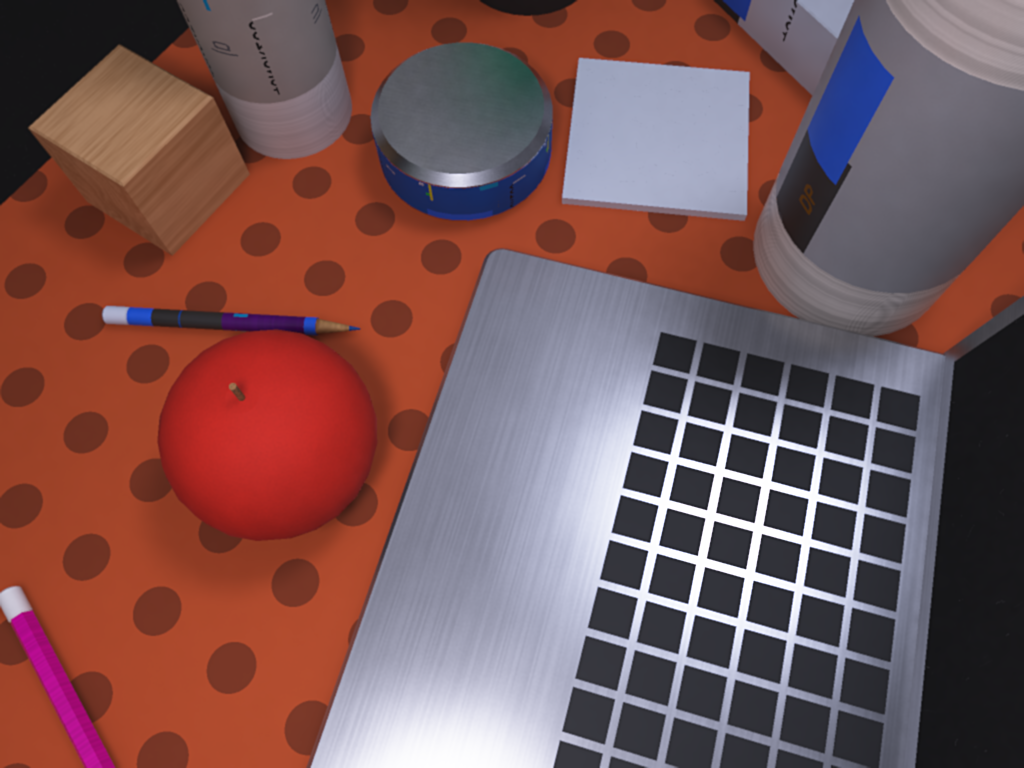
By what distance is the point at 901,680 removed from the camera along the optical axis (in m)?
0.316

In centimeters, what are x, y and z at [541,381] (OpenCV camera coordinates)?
(1.3, -0.1, 36.5)

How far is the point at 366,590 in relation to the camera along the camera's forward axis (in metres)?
0.344

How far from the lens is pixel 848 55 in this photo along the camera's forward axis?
285mm

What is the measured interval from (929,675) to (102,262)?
39.2cm

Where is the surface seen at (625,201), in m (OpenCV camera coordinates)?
(0.054, -0.087, 0.409)

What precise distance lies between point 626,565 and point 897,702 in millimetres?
109

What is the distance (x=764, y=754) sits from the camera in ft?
1.004

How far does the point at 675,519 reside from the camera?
1.115 ft

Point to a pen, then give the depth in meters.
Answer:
(219, 320), 0.384 meters

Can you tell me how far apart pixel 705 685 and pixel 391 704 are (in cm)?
11.6

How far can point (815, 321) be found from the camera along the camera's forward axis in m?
0.384

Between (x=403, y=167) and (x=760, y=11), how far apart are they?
0.675 ft

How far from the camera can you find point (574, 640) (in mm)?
323

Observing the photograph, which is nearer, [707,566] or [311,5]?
[707,566]

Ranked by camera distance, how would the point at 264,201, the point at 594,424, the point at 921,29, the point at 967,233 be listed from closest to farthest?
the point at 921,29, the point at 967,233, the point at 594,424, the point at 264,201

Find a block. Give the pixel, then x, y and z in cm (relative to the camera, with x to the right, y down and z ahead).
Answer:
(143, 148), at (-15.6, -10.0, 36.2)

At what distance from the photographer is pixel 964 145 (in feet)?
0.876

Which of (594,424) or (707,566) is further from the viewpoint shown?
(594,424)
